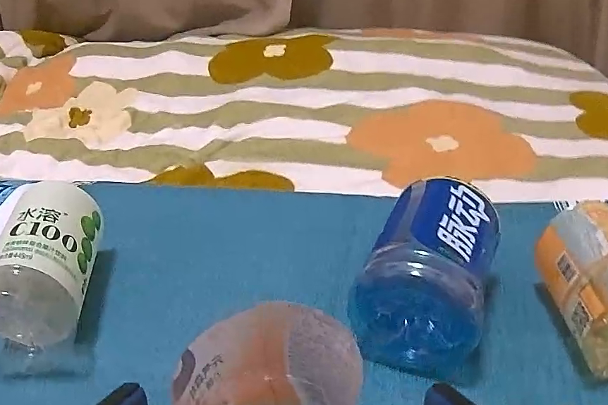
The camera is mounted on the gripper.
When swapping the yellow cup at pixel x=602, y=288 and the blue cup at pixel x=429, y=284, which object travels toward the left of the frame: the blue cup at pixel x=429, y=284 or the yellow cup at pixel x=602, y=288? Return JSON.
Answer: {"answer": "the yellow cup"}
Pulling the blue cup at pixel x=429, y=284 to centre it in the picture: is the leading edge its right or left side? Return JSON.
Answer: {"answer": "left"}
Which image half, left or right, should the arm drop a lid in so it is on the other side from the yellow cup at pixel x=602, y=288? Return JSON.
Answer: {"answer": "left"}
